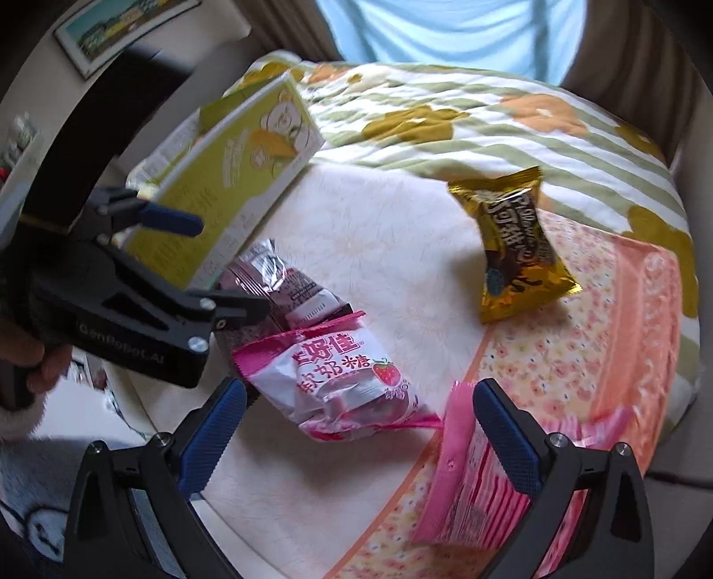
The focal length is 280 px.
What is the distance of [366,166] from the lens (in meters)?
0.570

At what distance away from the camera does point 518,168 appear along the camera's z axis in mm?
449

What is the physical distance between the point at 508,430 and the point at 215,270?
289mm

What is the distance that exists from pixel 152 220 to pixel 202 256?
104 mm

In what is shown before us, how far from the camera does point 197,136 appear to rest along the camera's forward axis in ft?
1.178

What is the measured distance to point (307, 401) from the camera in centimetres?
14.2

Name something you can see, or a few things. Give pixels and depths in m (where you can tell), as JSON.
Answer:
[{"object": "pink-orange floral cloth", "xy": [579, 356], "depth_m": 0.150}, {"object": "green-striped flowered blanket", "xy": [446, 116], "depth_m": 0.596}, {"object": "pink striped packet", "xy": [468, 490]}, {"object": "gold packet", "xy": [517, 250], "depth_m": 0.162}]

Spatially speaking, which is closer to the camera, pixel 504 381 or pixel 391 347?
pixel 504 381

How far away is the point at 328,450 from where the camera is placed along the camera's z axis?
176mm

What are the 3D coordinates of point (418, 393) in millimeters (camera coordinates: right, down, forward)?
(43, 62, 179)

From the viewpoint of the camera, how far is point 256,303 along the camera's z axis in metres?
0.134

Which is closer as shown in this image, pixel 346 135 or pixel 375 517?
pixel 375 517

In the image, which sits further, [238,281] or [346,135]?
[346,135]

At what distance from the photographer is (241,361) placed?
0.500ft

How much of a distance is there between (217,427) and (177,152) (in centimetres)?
48.1

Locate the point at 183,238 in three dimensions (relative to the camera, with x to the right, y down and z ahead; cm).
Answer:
(-16.3, -6.2, 21.5)

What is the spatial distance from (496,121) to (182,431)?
2.727 ft

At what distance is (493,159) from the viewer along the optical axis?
47.0 centimetres
